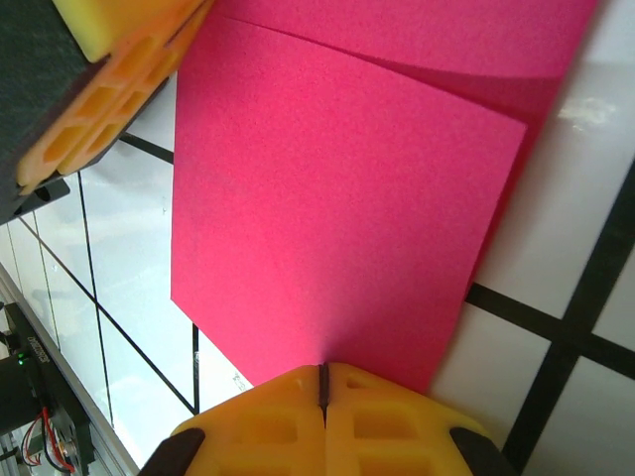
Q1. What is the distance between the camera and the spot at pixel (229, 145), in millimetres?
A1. approximately 99 mm

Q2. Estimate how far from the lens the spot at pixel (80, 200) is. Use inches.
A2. approximately 7.5 in

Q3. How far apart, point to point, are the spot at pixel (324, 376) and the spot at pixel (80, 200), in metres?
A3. approximately 0.167 m

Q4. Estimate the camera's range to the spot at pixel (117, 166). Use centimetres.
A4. approximately 15.2 cm

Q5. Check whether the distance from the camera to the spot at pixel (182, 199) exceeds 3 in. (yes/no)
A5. yes

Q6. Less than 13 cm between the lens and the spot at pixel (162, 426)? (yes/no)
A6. no

